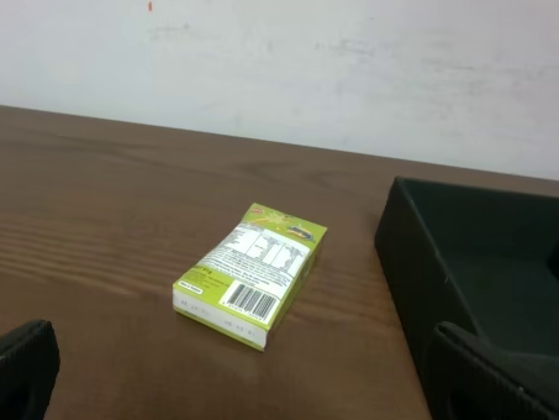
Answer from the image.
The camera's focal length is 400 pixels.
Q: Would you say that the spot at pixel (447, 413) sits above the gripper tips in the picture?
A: No.
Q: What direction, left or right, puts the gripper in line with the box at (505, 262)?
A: right
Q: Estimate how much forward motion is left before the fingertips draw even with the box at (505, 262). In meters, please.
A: Close to 0.266 m.
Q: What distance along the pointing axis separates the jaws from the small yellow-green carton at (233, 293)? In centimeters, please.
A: That'd be 16.1 cm.
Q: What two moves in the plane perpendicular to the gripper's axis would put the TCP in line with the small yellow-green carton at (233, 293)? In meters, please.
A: Move 0.003 m left and 0.116 m down.
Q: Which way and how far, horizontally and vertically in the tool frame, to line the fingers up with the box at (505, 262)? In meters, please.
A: The gripper should go 0.272 m right and 0.162 m down.
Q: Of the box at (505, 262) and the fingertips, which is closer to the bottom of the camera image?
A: The fingertips are closer to the bottom edge than the box at (505, 262).
